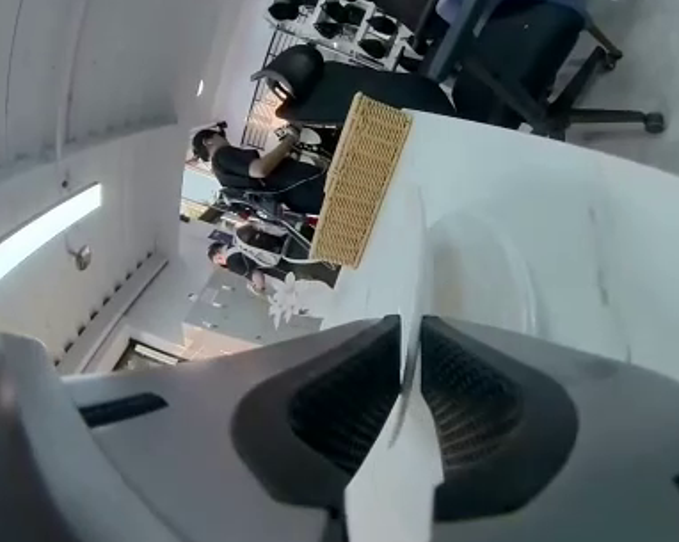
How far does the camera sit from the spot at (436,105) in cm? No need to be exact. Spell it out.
seventy-eight centimetres
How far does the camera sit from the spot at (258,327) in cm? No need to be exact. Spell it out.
two hundred ninety-one centimetres
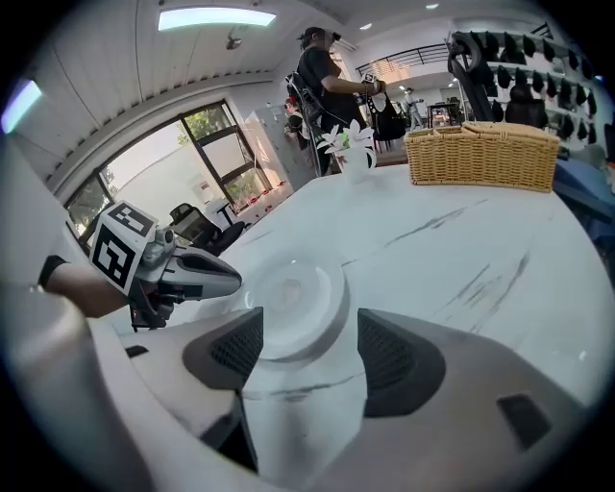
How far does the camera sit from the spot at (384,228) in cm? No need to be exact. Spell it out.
nineteen centimetres
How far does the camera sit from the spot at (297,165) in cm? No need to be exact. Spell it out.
two hundred forty-eight centimetres
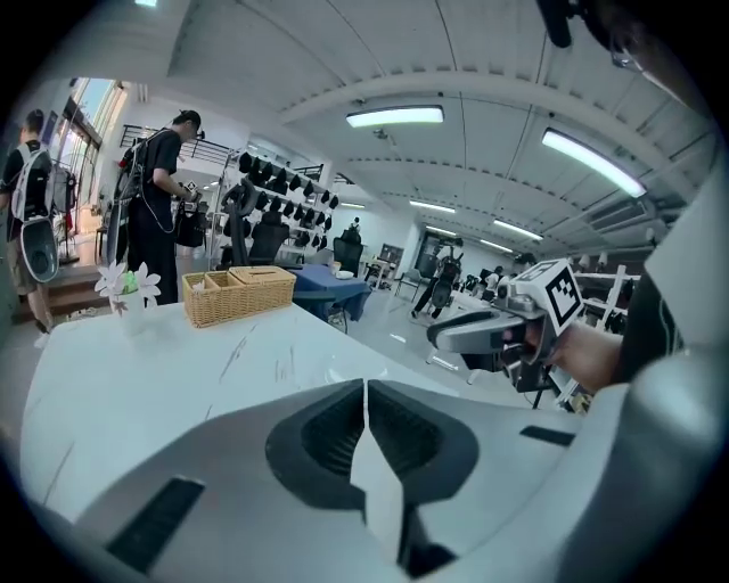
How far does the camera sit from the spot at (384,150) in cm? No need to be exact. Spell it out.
two hundred seventy-eight centimetres
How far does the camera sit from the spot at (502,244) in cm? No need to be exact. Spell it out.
four hundred twenty-two centimetres
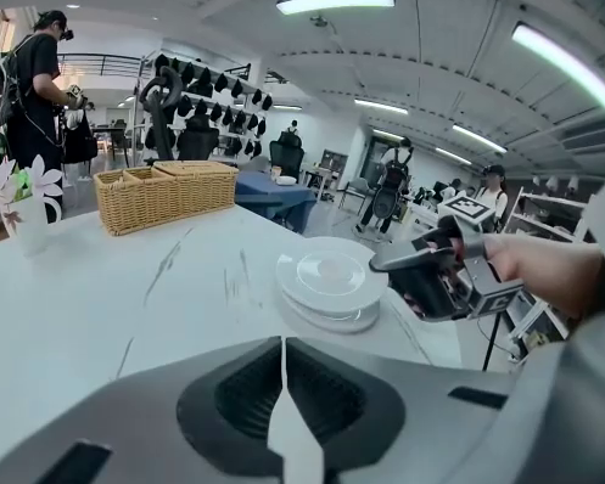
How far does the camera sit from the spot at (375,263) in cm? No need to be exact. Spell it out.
twenty-four centimetres
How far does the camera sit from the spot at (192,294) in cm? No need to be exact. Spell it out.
nineteen centimetres
